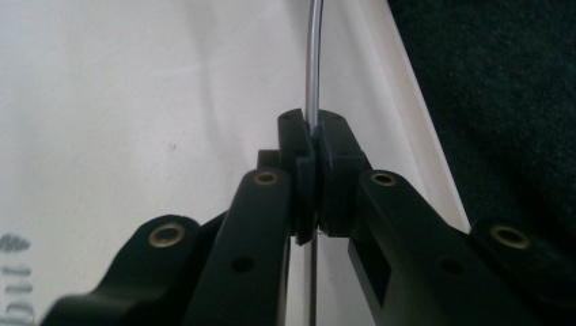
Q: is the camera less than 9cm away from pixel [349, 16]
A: Nope.
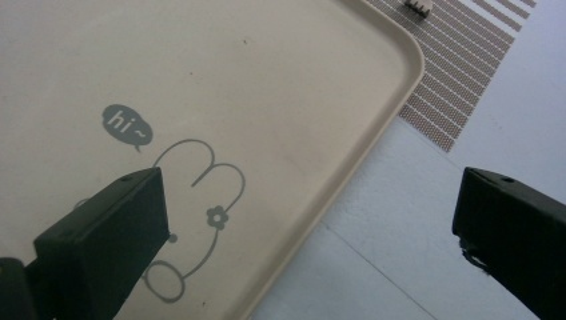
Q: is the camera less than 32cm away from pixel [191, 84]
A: Yep.
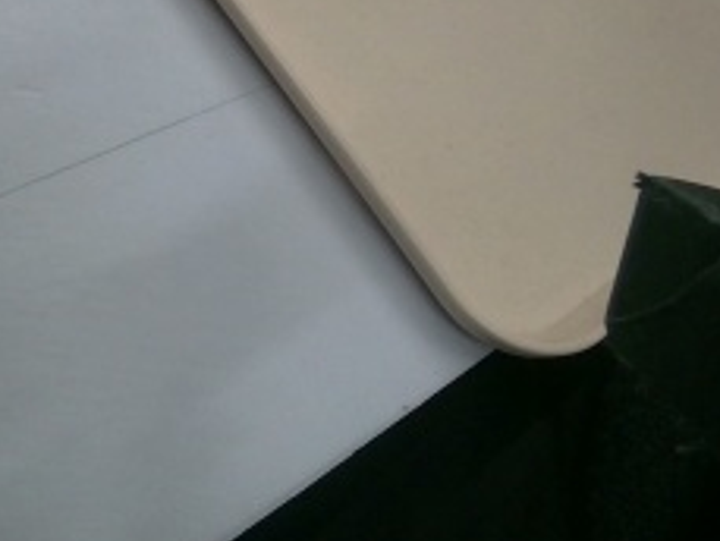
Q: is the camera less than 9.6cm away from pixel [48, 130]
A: Nope.
